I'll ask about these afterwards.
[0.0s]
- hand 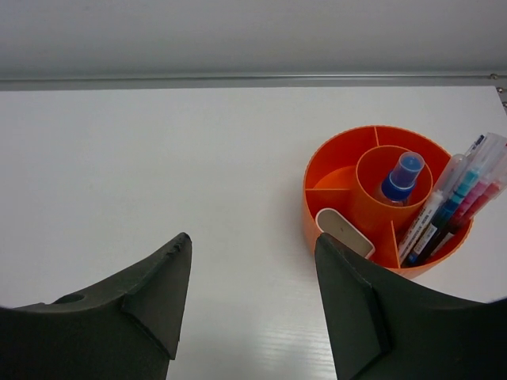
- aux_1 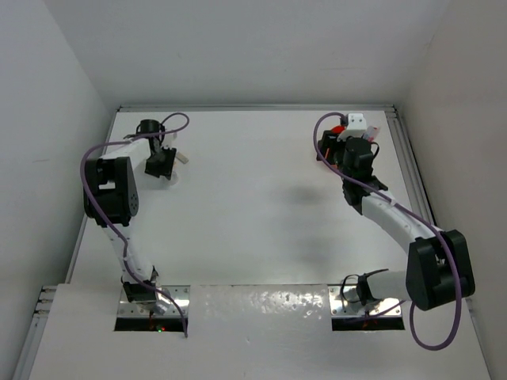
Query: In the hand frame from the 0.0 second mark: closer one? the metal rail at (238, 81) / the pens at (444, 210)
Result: The pens.
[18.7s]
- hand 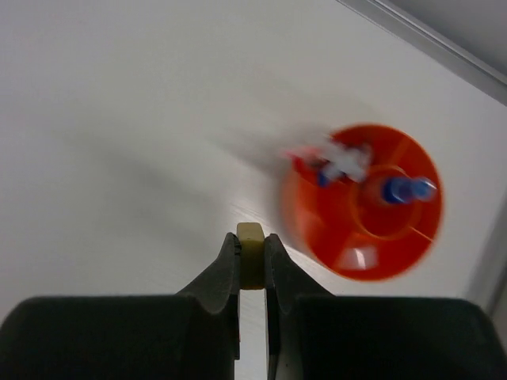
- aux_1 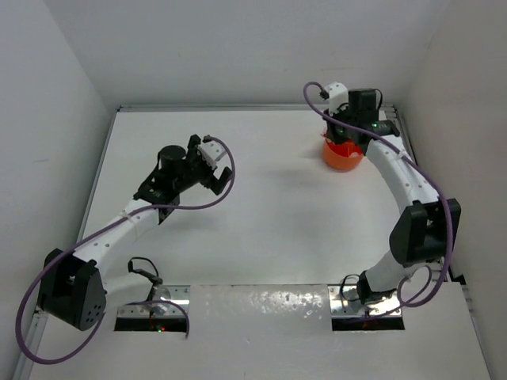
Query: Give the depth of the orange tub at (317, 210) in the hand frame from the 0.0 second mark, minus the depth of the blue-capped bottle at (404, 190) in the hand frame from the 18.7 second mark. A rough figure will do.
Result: 3 in.
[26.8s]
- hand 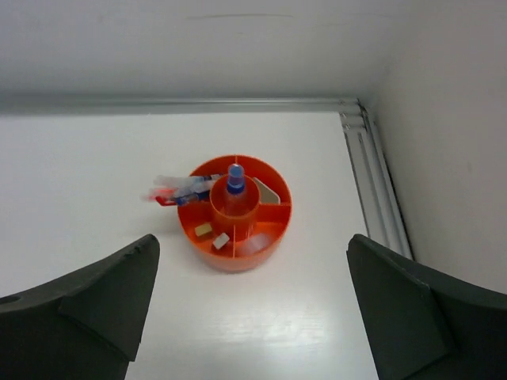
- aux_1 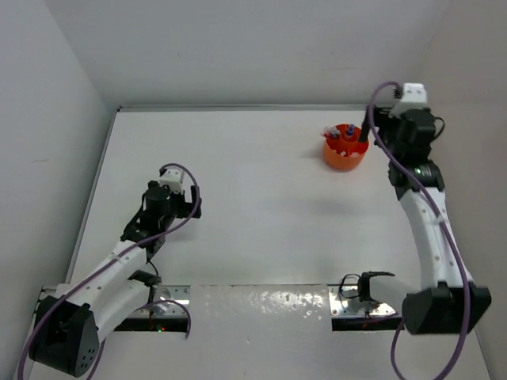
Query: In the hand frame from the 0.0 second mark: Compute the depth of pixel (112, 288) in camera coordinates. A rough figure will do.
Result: 3 in.
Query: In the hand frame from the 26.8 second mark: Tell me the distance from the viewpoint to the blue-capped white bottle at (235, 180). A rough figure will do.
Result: 14 in.
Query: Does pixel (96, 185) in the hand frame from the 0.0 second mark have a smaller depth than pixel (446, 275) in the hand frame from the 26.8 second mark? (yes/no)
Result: No.
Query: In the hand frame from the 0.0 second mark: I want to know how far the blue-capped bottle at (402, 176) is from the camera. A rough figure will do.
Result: 9 in.
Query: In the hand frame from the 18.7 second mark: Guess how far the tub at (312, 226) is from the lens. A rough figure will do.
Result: 14 in.
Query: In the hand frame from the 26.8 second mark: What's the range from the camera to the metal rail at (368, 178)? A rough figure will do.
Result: 22 in.
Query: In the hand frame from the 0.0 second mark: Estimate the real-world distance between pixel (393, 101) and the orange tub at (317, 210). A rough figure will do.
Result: 10 in.
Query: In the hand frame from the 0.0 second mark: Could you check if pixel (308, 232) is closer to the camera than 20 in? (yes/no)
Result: Yes.
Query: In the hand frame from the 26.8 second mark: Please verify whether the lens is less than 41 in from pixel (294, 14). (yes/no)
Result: Yes.
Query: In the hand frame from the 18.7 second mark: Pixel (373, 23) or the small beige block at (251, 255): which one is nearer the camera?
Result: The small beige block at (251, 255).
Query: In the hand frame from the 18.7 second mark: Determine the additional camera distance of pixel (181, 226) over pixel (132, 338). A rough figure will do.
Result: 13 in.
